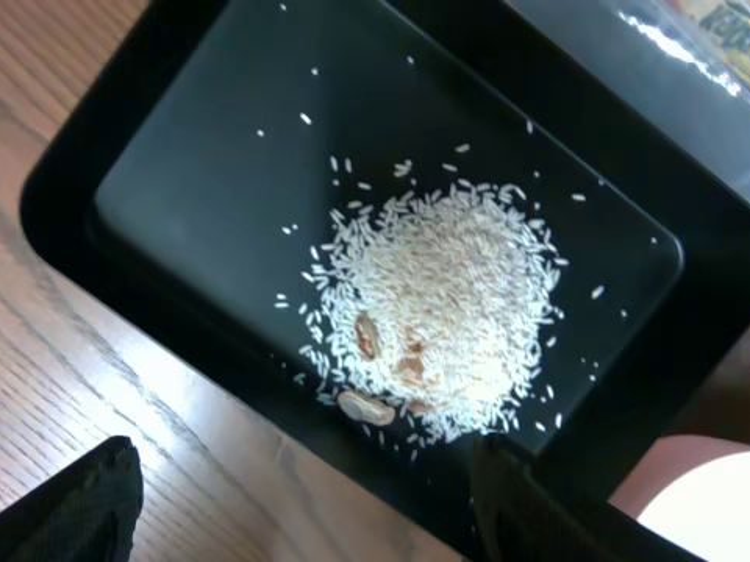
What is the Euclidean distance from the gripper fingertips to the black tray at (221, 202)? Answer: Around 16 centimeters.
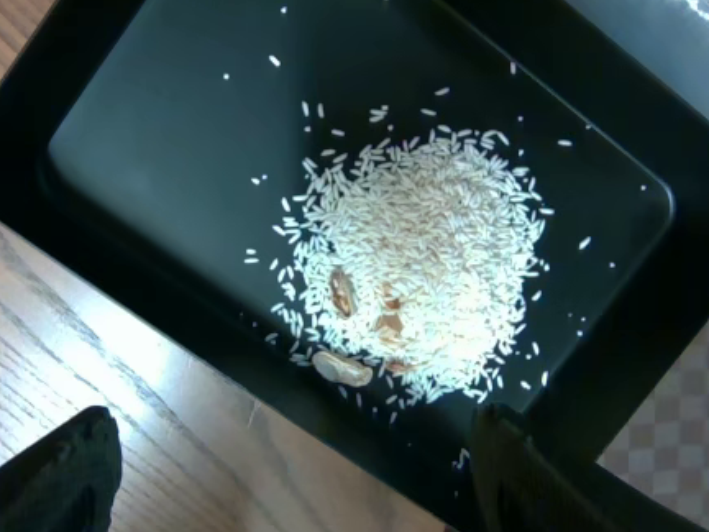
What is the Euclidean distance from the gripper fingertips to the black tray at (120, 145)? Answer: Around 17 centimeters.
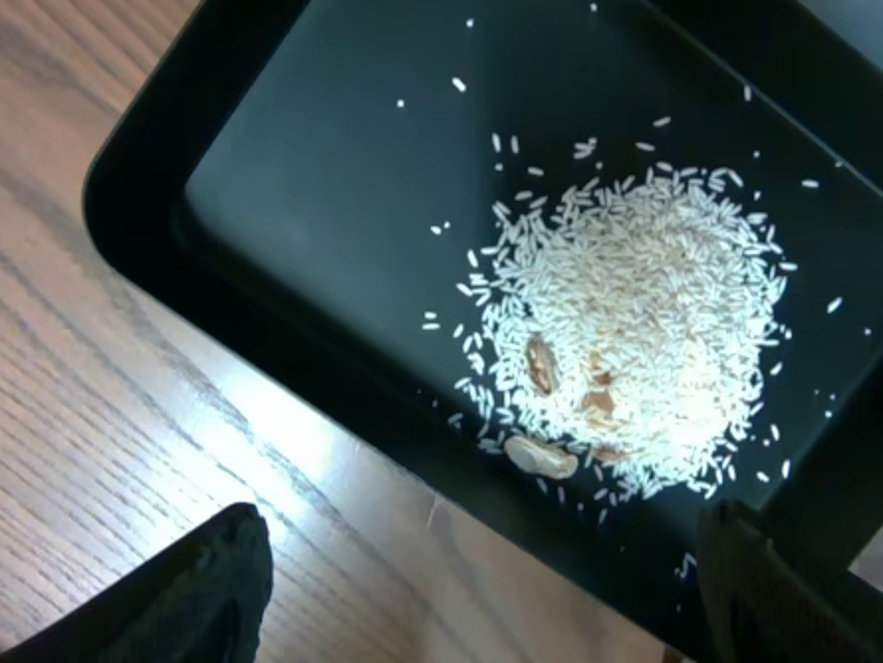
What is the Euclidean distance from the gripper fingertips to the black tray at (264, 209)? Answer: Around 17 centimeters.
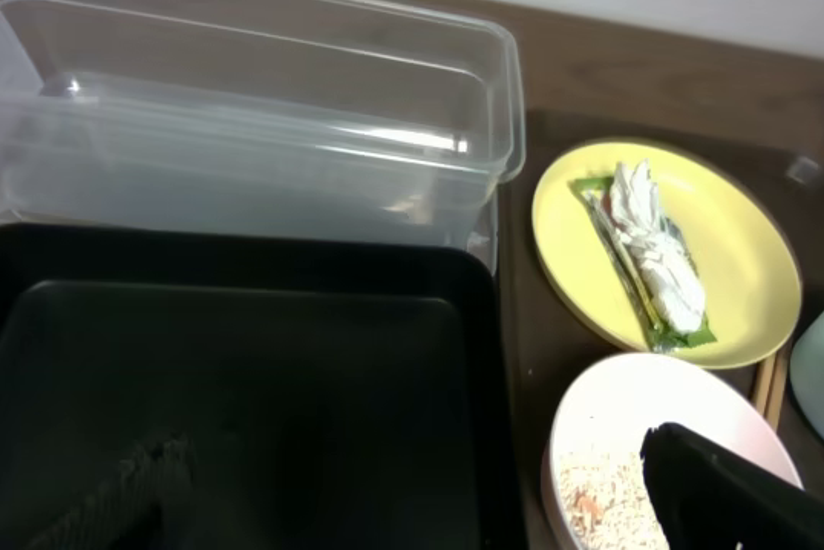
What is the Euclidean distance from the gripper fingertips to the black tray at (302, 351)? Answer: Around 19 centimeters.
